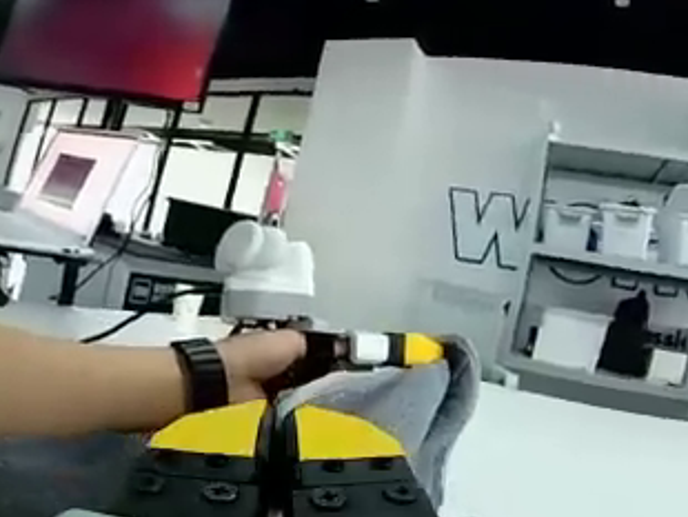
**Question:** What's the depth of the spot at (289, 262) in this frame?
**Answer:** approx. 0.35 m

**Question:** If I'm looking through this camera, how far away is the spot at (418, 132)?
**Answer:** approx. 3.08 m

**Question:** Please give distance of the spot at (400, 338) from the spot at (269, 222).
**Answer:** approx. 2.84 m

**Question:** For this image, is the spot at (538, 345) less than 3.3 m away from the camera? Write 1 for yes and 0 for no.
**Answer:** 1

